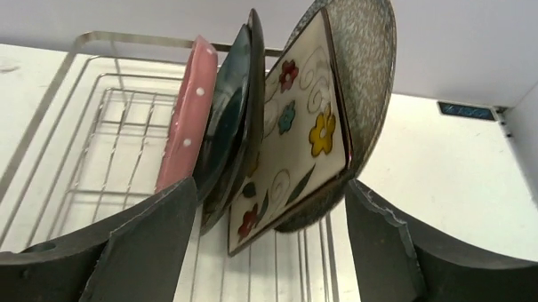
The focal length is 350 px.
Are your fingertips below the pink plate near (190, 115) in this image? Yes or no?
yes
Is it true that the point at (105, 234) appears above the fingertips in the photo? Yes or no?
no
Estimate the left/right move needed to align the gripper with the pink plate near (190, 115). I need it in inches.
left by 3.1 inches
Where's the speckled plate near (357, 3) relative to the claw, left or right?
right
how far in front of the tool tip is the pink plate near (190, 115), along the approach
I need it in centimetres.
about 13.7 centimetres
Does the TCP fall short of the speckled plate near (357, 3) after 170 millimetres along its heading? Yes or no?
yes
